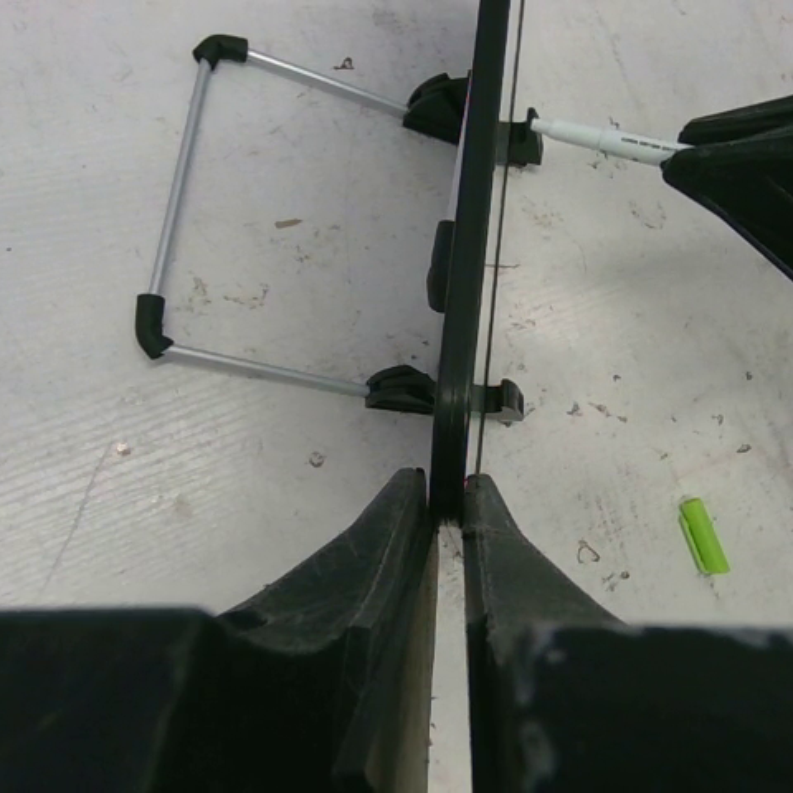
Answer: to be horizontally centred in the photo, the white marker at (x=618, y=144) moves left.
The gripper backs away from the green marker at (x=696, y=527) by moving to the left.
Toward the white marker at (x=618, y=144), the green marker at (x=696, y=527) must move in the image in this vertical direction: up.
